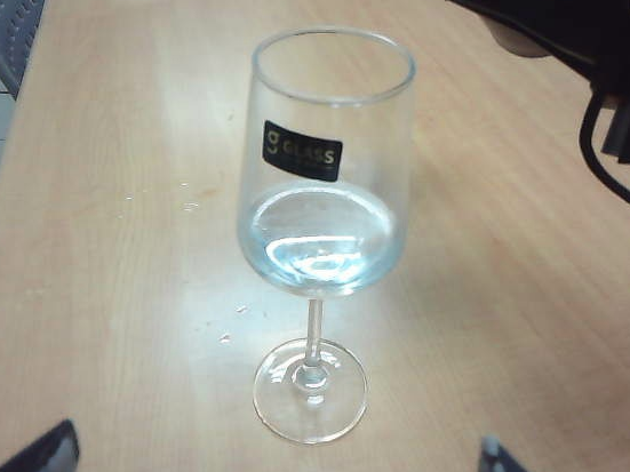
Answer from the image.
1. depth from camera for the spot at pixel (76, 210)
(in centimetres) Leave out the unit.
44.8
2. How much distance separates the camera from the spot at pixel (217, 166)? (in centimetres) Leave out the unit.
50.2
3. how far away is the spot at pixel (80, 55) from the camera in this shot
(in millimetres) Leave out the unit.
655
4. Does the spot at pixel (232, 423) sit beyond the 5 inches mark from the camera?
yep
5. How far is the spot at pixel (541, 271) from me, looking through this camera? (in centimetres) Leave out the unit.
41.6
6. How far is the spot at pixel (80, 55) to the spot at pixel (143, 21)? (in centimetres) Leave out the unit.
12.5
